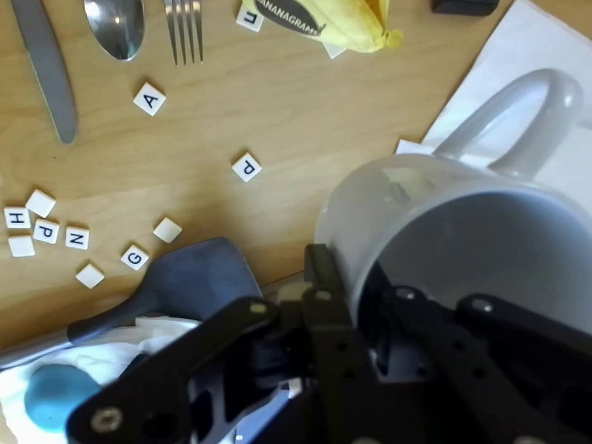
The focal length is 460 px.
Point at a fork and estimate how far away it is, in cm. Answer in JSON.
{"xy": [190, 9], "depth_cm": 33.8}
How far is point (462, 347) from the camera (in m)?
0.096
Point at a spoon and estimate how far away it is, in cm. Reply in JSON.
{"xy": [114, 6], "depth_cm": 32.5}
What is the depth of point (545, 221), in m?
0.161
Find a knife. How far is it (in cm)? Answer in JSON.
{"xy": [49, 76], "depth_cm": 35.0}
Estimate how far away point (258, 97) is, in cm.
37.0
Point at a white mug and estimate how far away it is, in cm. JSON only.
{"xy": [465, 229], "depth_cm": 19.6}
